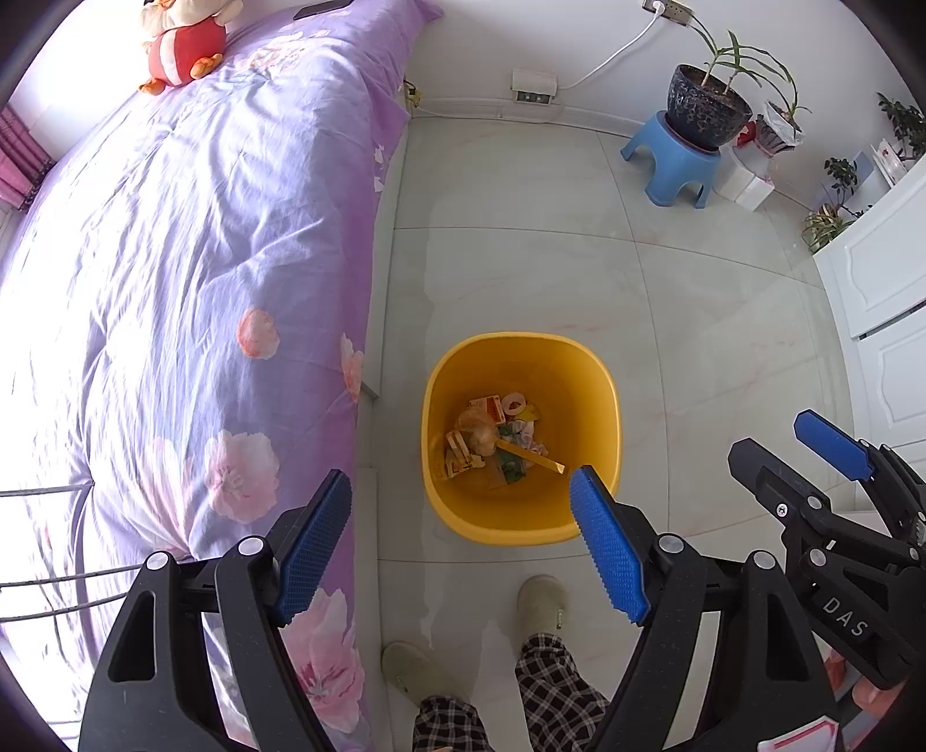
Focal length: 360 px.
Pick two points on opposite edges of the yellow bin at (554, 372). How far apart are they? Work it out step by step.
Physical size ≈ 22.3 cm
Edge pixels: (521, 332), (521, 545)
Size in pixels = 545 − 332 = 213 px
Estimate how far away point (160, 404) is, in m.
0.244
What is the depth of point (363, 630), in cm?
52.5
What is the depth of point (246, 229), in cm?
29.6
